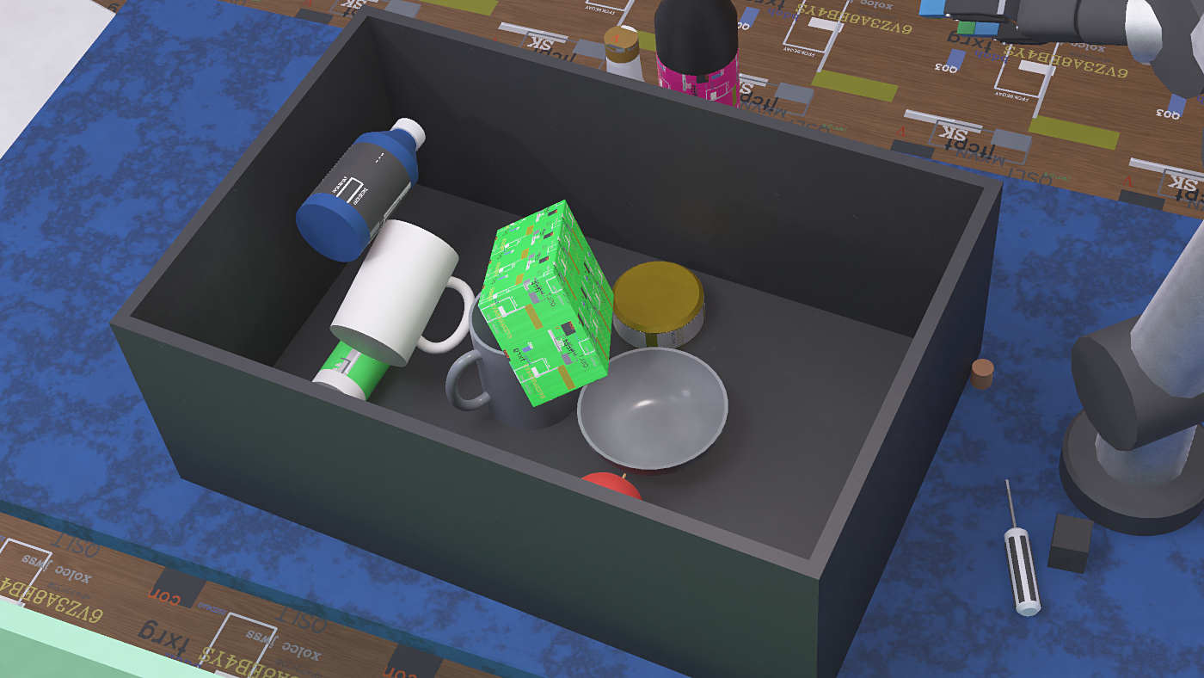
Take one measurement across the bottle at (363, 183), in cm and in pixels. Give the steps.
Actual size ≈ 6.3 cm
Edge pixels: (337, 163), (395, 209)
Size in the image = √((395 − 337)² + (209 − 163)²) = 74 px
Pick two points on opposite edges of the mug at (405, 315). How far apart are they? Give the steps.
Actual size ≈ 11.8 cm
Edge pixels: (382, 361), (444, 241)
Size in the image = √((444 − 382)² + (361 − 241)²) = 135 px
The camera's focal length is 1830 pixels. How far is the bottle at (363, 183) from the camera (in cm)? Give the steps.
Depth = focal length × actual size / size in the image = 1830 × 6.3 / 74 = 155.8 cm
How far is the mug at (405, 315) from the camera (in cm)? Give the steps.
Depth = focal length × actual size / size in the image = 1830 × 11.8 / 135 = 160.0 cm
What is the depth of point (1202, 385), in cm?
136.3
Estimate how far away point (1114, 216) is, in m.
1.720
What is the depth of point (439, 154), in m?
1.760
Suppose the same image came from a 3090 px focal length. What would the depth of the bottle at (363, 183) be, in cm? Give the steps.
Depth = focal length × actual size / size in the image = 3090 × 6.3 / 74 = 263.1 cm
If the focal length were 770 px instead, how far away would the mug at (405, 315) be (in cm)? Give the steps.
Depth = focal length × actual size / size in the image = 770 × 11.8 / 135 = 67.3 cm
